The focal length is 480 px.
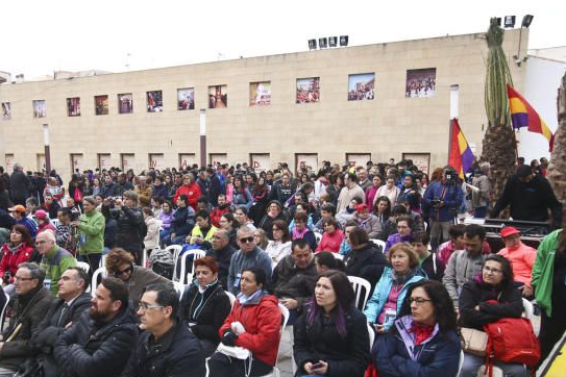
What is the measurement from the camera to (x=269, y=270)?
562cm

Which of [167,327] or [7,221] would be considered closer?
[167,327]

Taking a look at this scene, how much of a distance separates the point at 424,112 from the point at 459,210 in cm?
1317

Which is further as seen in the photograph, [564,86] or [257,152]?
[257,152]

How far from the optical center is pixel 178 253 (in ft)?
24.0

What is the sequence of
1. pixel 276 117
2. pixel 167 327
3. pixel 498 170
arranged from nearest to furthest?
1. pixel 167 327
2. pixel 498 170
3. pixel 276 117

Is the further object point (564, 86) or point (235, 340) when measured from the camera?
point (564, 86)

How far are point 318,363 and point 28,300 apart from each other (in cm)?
250

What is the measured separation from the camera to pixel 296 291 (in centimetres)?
509

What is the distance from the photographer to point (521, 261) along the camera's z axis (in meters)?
5.42

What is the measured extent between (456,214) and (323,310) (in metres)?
6.07

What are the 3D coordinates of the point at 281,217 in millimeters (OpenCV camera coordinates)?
(-70, 533, 8784)

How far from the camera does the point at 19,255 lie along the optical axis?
5.68m

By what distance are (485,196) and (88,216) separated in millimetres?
9166

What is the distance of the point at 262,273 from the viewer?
4134 mm

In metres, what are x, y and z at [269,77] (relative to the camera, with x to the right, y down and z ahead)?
(-0.84, -5.25, 24.15)

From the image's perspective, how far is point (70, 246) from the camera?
7.54 m

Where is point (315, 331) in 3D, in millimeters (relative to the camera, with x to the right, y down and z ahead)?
(220, 1057, 3551)

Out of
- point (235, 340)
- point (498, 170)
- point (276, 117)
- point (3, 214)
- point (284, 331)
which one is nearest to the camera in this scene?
point (235, 340)

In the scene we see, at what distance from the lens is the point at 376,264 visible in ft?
18.6

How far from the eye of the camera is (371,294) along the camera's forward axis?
207 inches

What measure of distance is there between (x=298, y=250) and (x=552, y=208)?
3.38 metres

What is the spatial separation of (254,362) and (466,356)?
1.78 m
